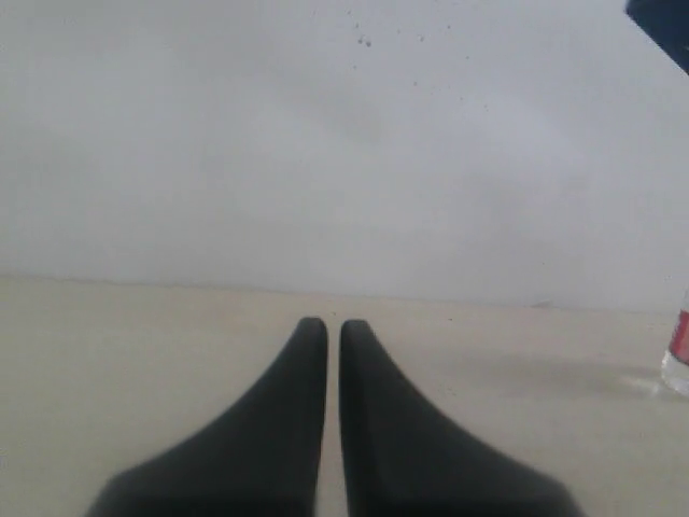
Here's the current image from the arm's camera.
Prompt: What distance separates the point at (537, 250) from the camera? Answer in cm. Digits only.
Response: 72.7

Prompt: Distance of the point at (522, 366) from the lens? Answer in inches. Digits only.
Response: 24.3

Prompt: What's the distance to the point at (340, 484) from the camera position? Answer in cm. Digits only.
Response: 42.6

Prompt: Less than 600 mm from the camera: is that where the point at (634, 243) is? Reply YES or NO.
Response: NO.

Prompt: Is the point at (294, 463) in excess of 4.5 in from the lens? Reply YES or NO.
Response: NO.

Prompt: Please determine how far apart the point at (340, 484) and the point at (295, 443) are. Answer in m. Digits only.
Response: 0.399

